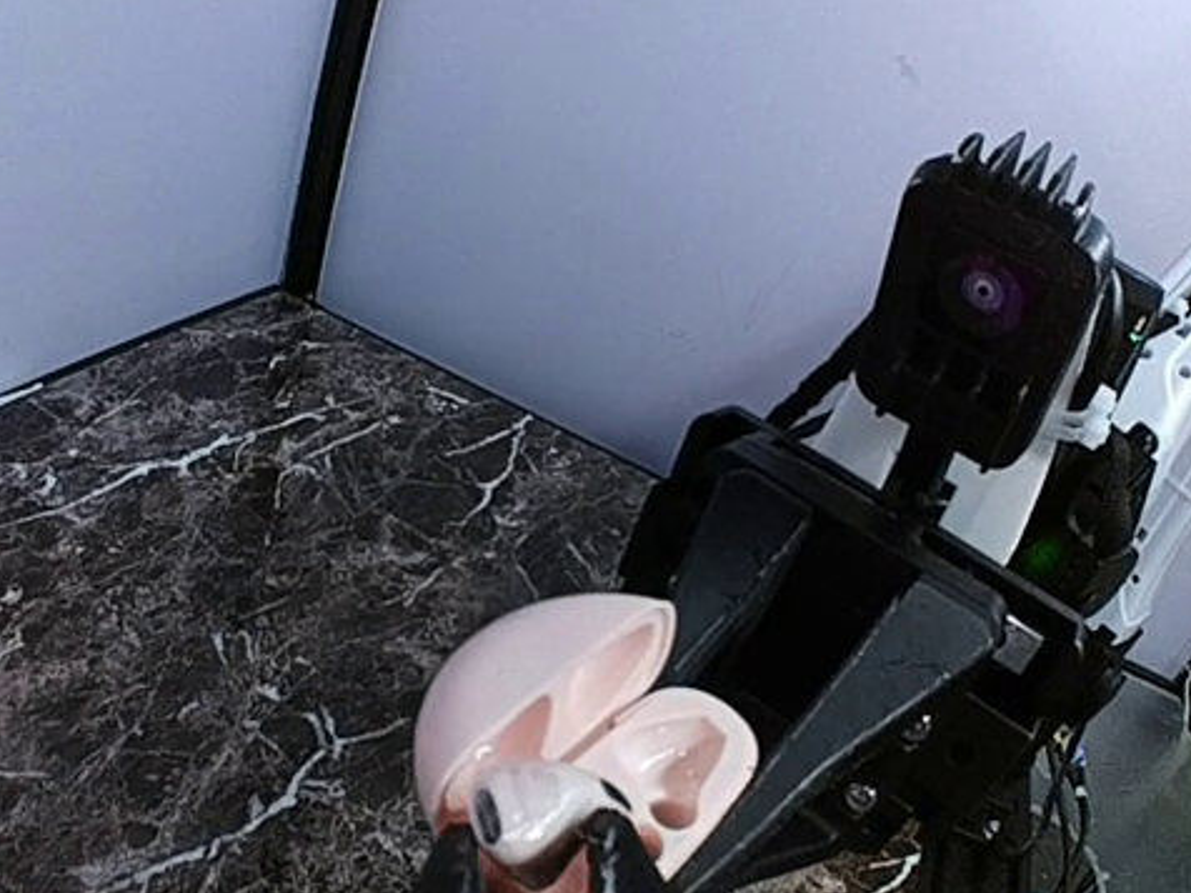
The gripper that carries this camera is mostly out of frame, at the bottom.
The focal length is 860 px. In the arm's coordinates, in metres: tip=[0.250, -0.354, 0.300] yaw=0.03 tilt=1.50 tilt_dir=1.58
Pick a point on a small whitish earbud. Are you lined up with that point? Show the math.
Small whitish earbud: at (531, 806)
Spot straight below the gripper: (540, 853)
Error right in the image: about -0.004 m
Error up in the image: about -0.001 m
Image right, in the arm's axes = (cos(yaw), sin(yaw)) = (cos(0.03), sin(0.03)) = (1.000, 0.030)
Image up, in the arm's axes = (-sin(yaw), cos(yaw)) = (-0.030, 1.000)
Move = error right * image right + error up * image up = -0.004 * (1.000, 0.030) + (-0.001) * (-0.030, 1.000) = (-0.004, -0.001) m
Target = tip + move = (0.250, -0.354) + (-0.004, -0.001) = (0.246, -0.355) m
Distance to move = sqrt((-0.004)^2 + (-0.001)^2) = 0.004 m
Lined up (within 0.02 m)? 0.004 < 0.02, so yes
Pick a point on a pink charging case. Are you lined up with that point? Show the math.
Pink charging case: at (554, 681)
Spot straight below the gripper: (540, 853)
Error right in the image: about -0.001 m
Error up in the image: about 0.018 m
Image right, in the arm's axes = (cos(yaw), sin(yaw)) = (cos(0.03), sin(0.03)) = (1.000, 0.030)
Image up, in the arm's axes = (-sin(yaw), cos(yaw)) = (-0.030, 1.000)
Move = error right * image right + error up * image up = -0.001 * (1.000, 0.030) + 0.018 * (-0.030, 1.000) = (-0.002, 0.018) m
Target = tip + move = (0.250, -0.354) + (-0.002, 0.018) = (0.248, -0.336) m
Distance to move = sqrt((-0.002)^2 + 0.018^2) = 0.018 m
Lined up (within 0.02 m)? 0.018 < 0.02, so yes
